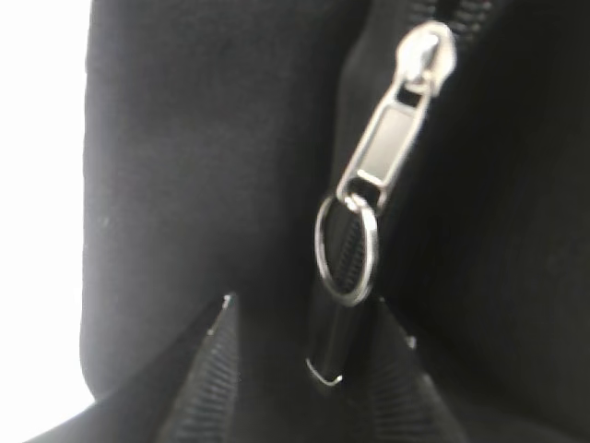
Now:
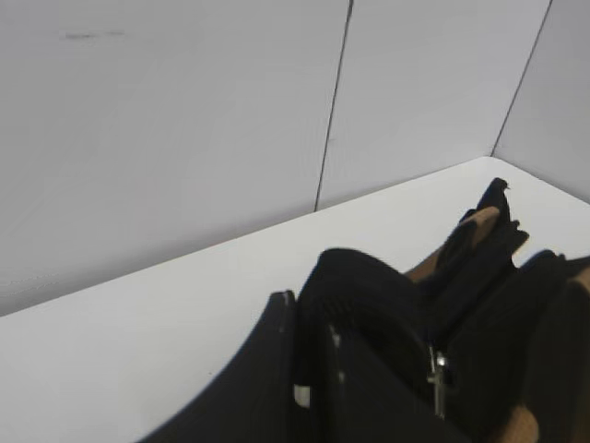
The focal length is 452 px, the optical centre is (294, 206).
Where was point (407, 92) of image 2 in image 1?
out of view
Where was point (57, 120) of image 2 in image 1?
out of view
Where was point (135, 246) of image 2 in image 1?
out of view
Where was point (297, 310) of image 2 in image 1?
on the gripper
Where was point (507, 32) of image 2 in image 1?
out of view
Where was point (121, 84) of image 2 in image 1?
out of view
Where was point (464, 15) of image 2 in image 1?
out of view
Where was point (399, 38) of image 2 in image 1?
out of view
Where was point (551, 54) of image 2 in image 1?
out of view
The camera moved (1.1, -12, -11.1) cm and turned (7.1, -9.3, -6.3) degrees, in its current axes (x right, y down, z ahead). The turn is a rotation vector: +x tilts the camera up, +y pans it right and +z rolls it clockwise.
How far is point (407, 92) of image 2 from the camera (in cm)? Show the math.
Same point in image 1: out of view, so can't triangulate
Estimated depth ≈ 58.5 cm
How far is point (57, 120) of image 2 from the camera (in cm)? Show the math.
Same point in image 1: out of view, so can't triangulate
Estimated depth ≈ 35.5 cm
